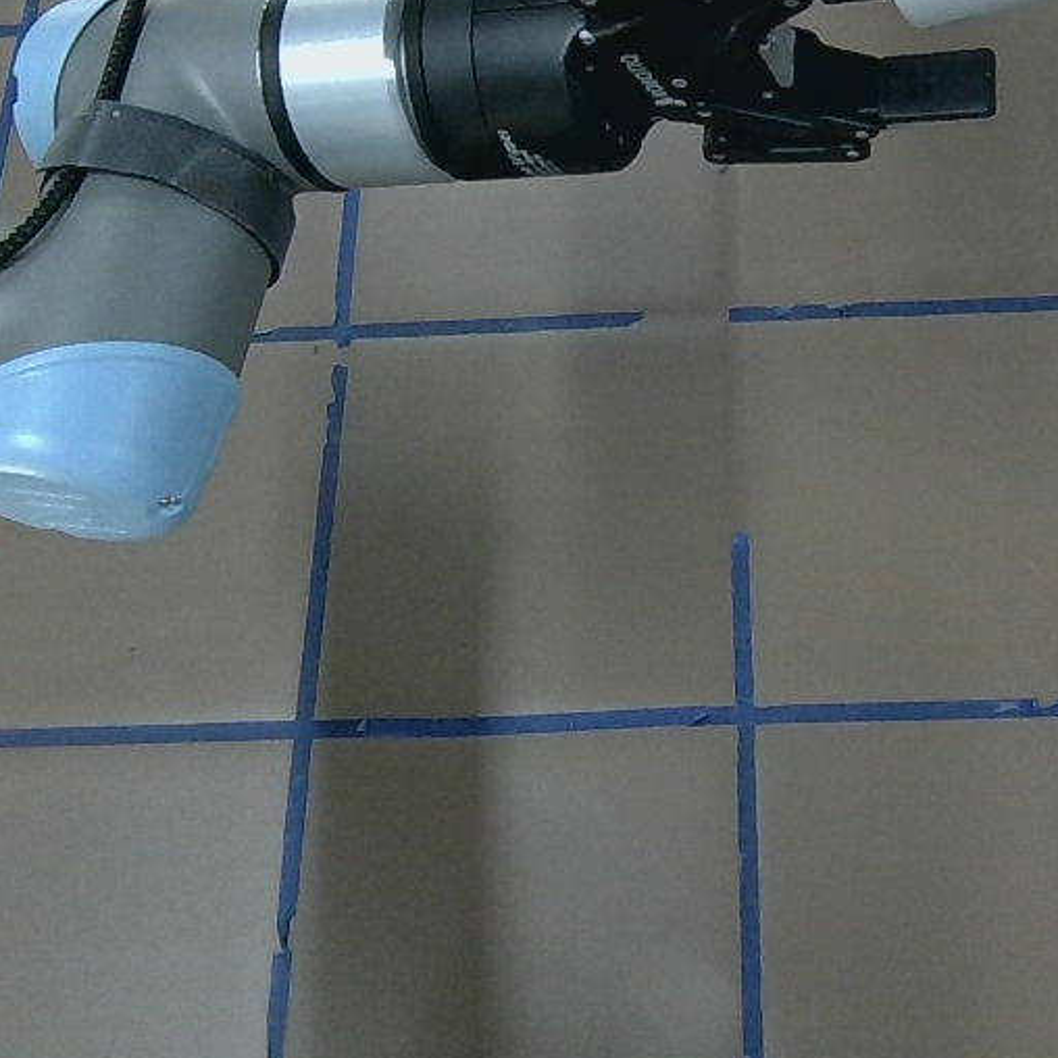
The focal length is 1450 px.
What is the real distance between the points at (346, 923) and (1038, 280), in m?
0.530
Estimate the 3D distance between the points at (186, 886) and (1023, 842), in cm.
43.8
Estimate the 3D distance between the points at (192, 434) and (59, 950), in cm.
46.0
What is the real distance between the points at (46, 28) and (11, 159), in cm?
51.7
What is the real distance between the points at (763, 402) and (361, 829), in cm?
32.3
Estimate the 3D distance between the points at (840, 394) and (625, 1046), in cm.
36.7
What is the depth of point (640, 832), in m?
0.763
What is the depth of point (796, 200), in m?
0.911
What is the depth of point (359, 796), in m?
0.777
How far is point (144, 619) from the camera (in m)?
0.827
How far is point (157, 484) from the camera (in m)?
0.432
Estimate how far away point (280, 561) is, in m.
0.835
